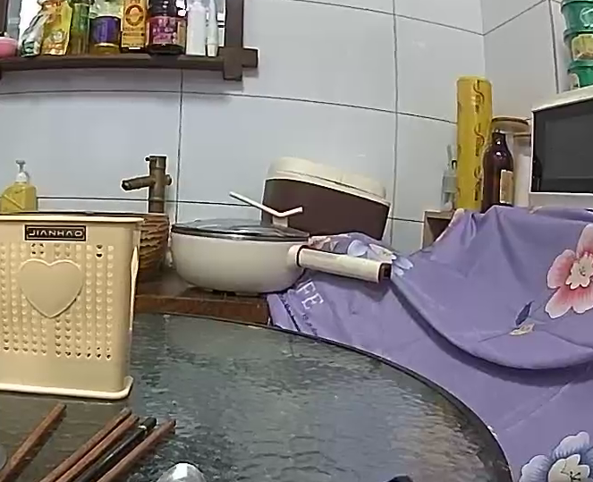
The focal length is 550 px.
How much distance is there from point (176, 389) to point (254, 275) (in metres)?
0.546

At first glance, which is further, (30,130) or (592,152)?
(30,130)

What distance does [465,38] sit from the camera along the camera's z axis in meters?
1.569

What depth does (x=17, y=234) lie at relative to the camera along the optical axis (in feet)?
1.368

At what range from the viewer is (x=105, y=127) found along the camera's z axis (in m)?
1.401

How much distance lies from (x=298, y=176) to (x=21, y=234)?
888mm

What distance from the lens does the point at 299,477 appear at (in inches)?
13.51

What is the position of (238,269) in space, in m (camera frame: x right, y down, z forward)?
(-0.109, 0.054, 1.030)

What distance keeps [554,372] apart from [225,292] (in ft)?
2.056

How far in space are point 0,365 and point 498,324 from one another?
78.8 centimetres

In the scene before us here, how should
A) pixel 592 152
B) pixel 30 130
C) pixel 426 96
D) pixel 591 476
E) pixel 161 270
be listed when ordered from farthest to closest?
pixel 426 96
pixel 30 130
pixel 161 270
pixel 592 152
pixel 591 476

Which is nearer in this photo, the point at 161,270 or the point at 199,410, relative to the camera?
the point at 199,410

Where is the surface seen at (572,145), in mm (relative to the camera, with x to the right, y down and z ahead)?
(588, -211, 1038)

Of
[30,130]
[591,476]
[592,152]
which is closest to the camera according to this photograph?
[591,476]

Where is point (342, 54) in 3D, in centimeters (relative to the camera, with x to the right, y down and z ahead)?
(15.0, -52.7, 150.6)

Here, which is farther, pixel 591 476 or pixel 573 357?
pixel 573 357

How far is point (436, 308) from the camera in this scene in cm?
96.2

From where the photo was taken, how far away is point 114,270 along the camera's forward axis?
434mm

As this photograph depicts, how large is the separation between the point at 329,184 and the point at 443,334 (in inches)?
19.41

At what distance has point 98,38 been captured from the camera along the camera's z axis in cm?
129.7

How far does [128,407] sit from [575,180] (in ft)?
3.215

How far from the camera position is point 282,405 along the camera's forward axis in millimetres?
484

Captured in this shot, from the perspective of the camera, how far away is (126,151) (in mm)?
1416
